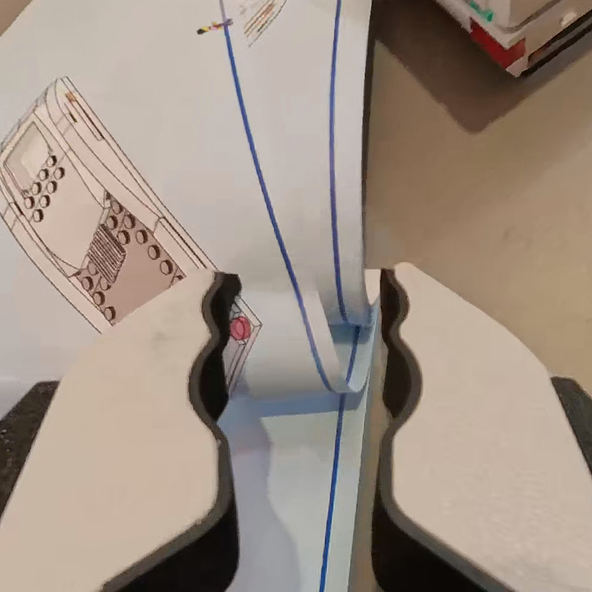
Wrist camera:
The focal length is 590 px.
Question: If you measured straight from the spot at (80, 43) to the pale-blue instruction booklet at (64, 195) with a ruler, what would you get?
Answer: 5.4 centimetres

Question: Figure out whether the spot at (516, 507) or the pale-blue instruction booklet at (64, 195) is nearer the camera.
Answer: the spot at (516, 507)

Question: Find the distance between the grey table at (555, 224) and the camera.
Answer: 16.1 centimetres

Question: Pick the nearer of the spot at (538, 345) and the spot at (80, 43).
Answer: the spot at (538, 345)

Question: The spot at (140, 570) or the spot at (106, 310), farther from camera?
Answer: the spot at (106, 310)

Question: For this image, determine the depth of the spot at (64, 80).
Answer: 16.7 centimetres

